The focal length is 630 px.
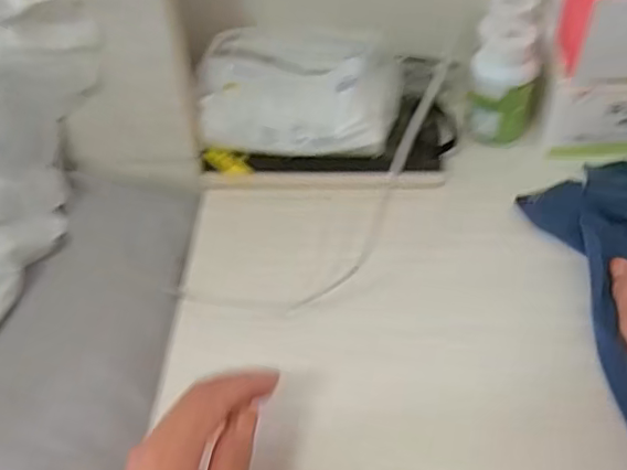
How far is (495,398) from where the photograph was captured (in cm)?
43.4

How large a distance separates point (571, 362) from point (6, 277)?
16.17 inches

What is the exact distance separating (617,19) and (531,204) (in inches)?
5.86

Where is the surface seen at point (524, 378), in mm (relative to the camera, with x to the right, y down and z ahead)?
(147, 100, 435)

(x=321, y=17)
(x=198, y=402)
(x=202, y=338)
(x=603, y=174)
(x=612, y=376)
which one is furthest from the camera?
(x=321, y=17)

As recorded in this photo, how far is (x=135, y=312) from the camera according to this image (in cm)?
47.4

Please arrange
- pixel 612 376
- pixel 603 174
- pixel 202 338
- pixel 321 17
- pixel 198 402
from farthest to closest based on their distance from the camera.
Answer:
pixel 321 17 > pixel 603 174 > pixel 202 338 > pixel 612 376 > pixel 198 402

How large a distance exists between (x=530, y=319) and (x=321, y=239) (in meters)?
0.173

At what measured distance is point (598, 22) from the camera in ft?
1.462

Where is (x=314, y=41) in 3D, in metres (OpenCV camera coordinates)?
(0.001, -0.176, 0.568)

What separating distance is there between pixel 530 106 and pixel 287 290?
261mm

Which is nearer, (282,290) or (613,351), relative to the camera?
(613,351)

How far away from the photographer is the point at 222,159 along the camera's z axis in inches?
21.83

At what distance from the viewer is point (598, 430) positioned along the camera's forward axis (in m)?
0.403

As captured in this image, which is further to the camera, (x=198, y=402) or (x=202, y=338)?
(x=202, y=338)

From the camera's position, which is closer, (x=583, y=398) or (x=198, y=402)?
(x=198, y=402)

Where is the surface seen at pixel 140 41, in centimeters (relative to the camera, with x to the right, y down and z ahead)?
(-13.7, -15.4, 49.7)

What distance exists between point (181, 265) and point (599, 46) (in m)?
0.360

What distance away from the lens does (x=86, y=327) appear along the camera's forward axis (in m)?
0.461

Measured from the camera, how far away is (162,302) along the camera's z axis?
19.00 inches

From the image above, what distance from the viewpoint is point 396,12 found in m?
0.793

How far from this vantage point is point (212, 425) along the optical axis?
32.7 centimetres

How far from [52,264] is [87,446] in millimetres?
153
